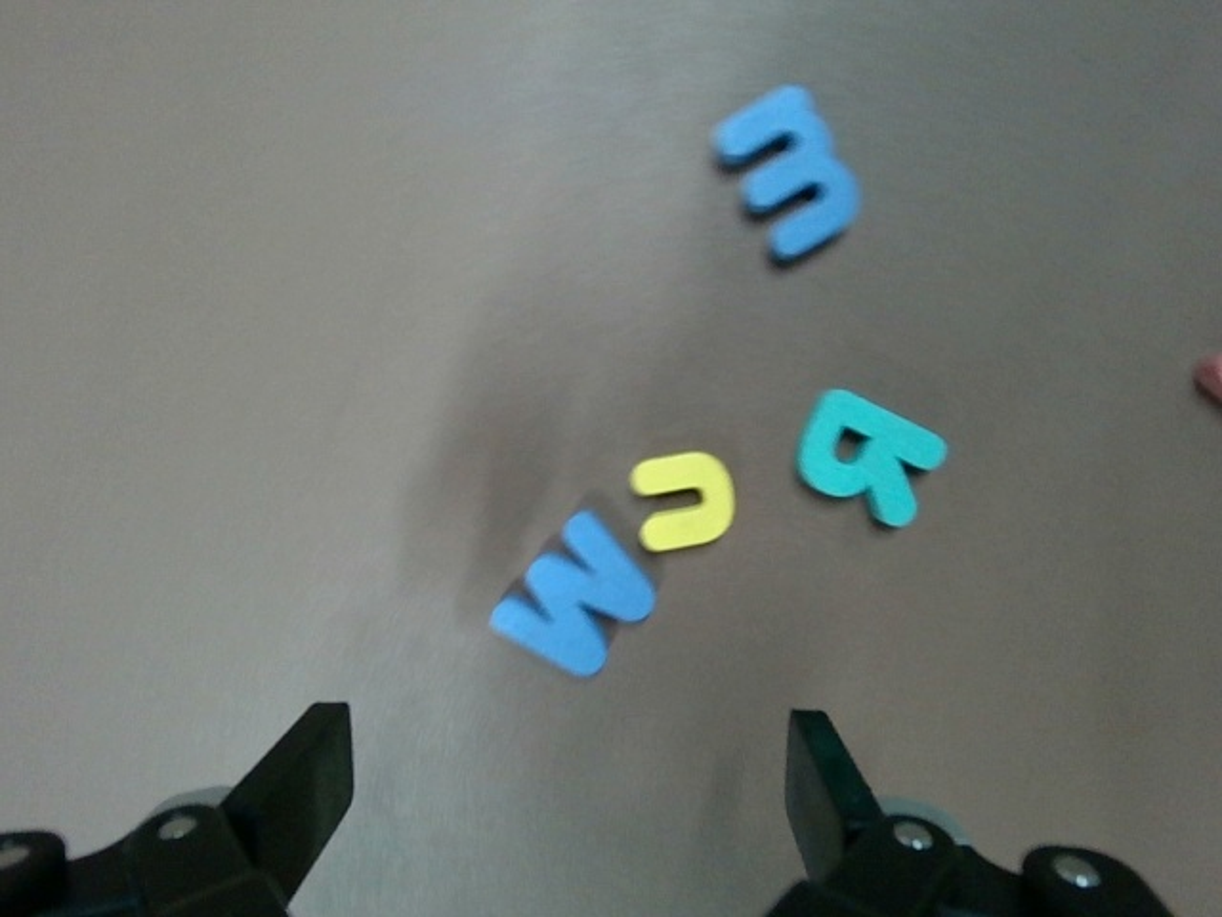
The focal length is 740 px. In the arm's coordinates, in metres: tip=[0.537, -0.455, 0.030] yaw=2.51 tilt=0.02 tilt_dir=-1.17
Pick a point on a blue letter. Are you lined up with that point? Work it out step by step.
Blue letter: pixel (554, 625)
Going straight down, the gripper lands at: (581, 683)
Offset right in the picture ≈ -0.006 m
Offset up in the picture ≈ 0.019 m
Picture right, in the arm's axes = (cos(yaw), sin(yaw)) = (cos(2.51), sin(2.51)) = (-0.807, 0.590)
Picture up, in the arm's axes = (-sin(yaw), cos(yaw)) = (-0.590, -0.807)
Move = offset right · picture right + offset up · picture up = -0.006 · (-0.807, 0.590) + 0.019 · (-0.590, -0.807) = (-0.006, -0.019) m
Goal = tip + move = (0.537, -0.455) + (-0.006, -0.019) = (0.531, -0.474) m
Length of the move = √((-0.006)² + (-0.019)²) = 0.01992 m
Lined up (within 0.02 m)? 0.01992 < 0.02, so yes
